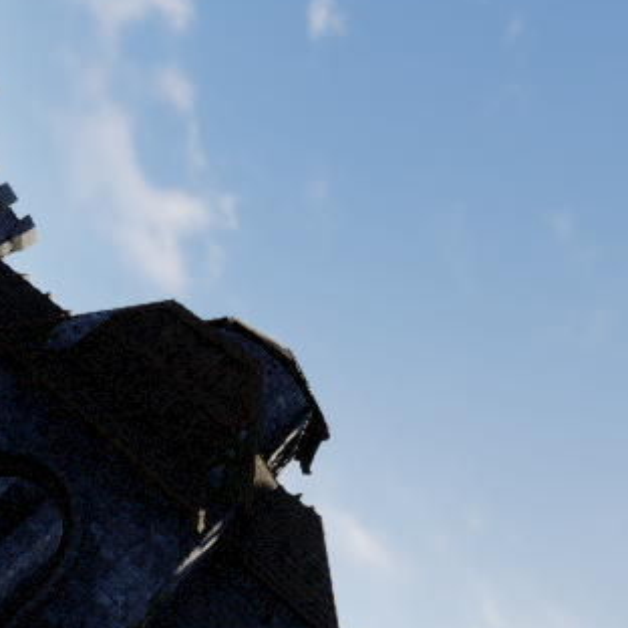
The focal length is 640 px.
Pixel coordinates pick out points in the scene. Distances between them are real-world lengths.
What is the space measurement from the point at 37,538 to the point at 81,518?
916 centimetres

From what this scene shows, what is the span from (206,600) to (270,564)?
174 cm

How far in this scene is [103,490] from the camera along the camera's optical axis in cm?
1287

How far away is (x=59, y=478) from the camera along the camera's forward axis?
12.6 metres

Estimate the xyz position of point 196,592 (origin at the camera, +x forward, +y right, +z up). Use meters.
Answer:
(14.95, -2.85, -6.46)

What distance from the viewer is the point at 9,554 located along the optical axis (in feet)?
62.6

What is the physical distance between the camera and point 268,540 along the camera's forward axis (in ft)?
53.7

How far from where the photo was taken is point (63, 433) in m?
13.4

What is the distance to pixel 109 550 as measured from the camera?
12.2 metres

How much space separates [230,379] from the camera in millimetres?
15400

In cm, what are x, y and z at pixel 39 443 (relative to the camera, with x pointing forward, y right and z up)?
(1313, -595, -278)

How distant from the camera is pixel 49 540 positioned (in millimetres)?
20342

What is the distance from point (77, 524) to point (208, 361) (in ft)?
16.4

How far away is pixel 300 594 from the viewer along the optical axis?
15320 millimetres

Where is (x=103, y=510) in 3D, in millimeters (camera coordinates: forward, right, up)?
(12614, -4315, -3949)

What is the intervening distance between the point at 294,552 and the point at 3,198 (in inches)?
1236

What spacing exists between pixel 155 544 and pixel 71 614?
196 centimetres
